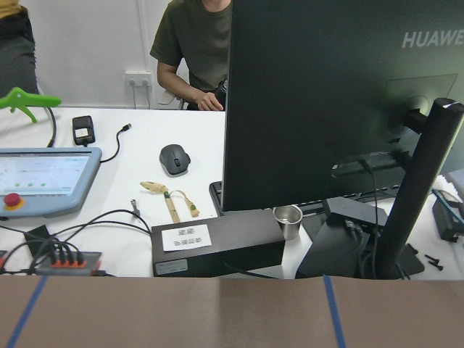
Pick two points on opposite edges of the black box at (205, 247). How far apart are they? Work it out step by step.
Actual size ~ 22.4 cm
Edge pixels: (152, 256), (282, 235)
Size in pixels = sqrt((282 - 152)**2 + (256 - 235)**2) = 132 px
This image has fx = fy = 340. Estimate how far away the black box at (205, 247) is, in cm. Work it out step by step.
Depth = focal length * actual size / size in pixels = 340 * 22.4 / 132 = 57.7 cm
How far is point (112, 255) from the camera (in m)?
0.628
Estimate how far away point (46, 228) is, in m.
0.657
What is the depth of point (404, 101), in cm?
46.5
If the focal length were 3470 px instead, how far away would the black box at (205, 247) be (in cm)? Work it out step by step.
Depth = focal length * actual size / size in pixels = 3470 * 22.4 / 132 = 588.8 cm
